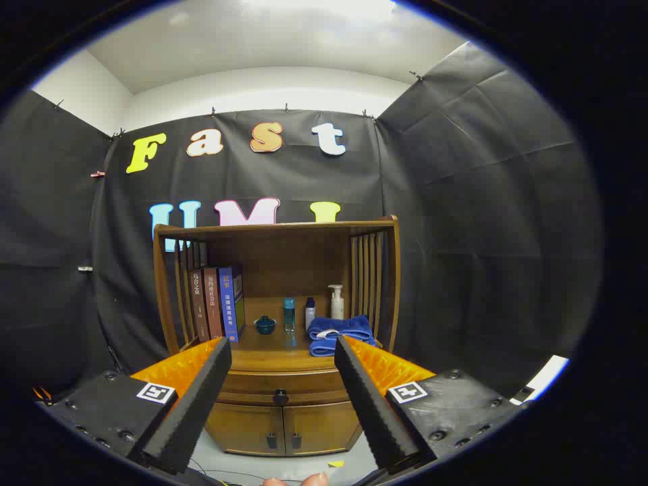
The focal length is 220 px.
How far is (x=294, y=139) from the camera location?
132.9cm

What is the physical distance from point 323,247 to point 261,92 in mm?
1552

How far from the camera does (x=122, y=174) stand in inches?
40.79

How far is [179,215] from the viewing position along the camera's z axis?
1135 mm

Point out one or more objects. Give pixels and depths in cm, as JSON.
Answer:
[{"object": "blue towel", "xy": [355, 327], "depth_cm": 71.4}, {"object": "closed drawer", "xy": [281, 385], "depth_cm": 49.1}, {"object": "counter", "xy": [271, 352], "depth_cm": 63.8}]

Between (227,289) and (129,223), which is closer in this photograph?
(227,289)

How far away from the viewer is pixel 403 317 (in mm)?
1305

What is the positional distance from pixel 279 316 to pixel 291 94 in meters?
1.78

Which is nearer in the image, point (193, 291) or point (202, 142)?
point (193, 291)

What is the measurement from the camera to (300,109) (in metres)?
1.36

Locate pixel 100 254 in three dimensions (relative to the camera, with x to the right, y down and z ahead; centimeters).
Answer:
(-148.2, 6.5, 90.9)

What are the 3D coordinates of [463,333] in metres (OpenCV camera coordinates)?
(0.826, 0.558, 0.976)

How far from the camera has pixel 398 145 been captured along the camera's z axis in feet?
4.70

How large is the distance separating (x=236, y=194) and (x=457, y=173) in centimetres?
131.2

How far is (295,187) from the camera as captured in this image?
4.248 ft

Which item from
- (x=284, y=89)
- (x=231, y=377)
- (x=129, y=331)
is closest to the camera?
(x=231, y=377)

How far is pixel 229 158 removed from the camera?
1.22m

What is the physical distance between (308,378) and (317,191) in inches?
44.77
